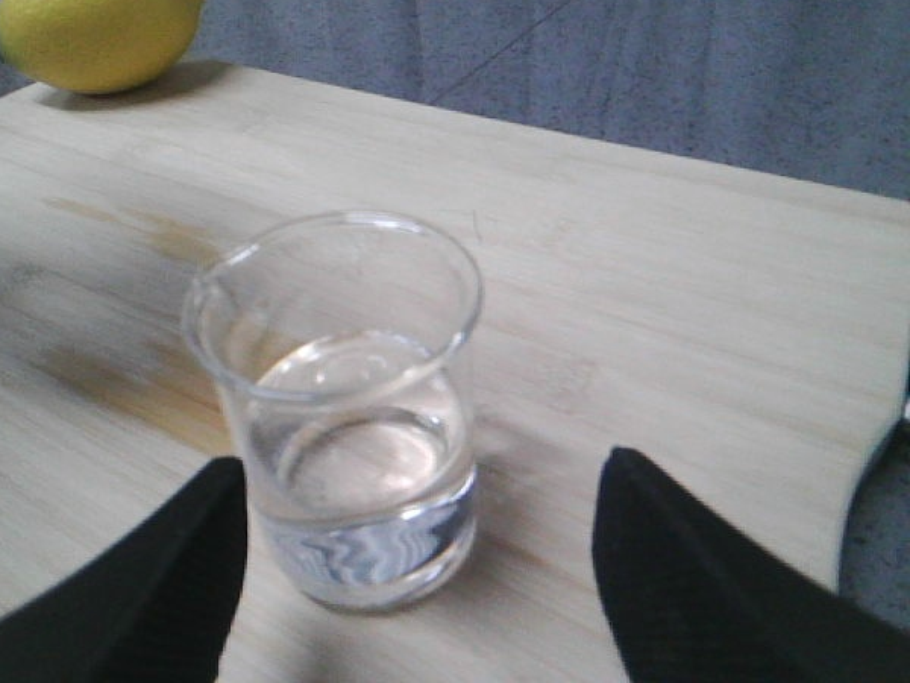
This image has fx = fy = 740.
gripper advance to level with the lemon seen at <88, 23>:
23.0 cm
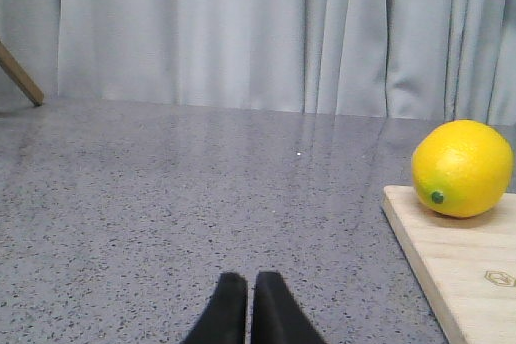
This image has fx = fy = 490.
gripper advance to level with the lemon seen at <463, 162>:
21.6 cm
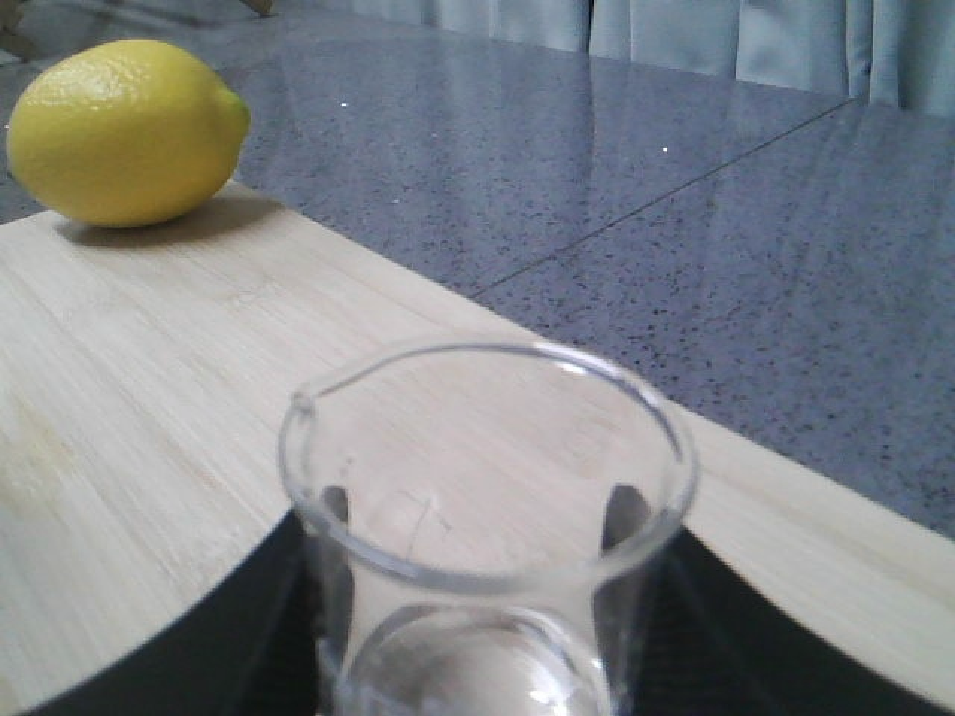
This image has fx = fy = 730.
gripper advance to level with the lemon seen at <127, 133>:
16.2 cm
